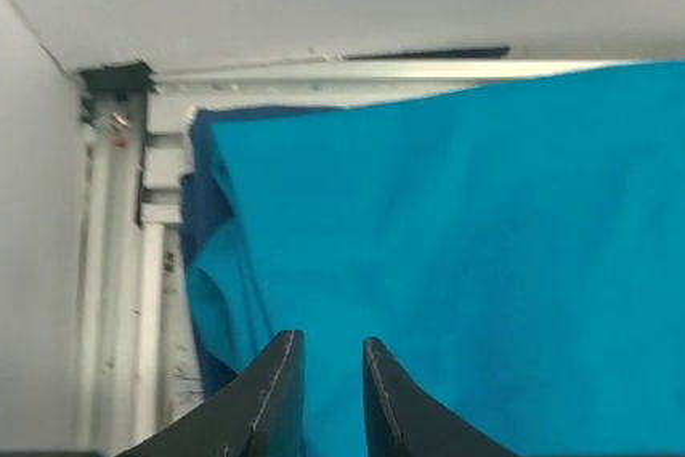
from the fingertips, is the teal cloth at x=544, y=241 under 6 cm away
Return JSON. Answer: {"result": false}
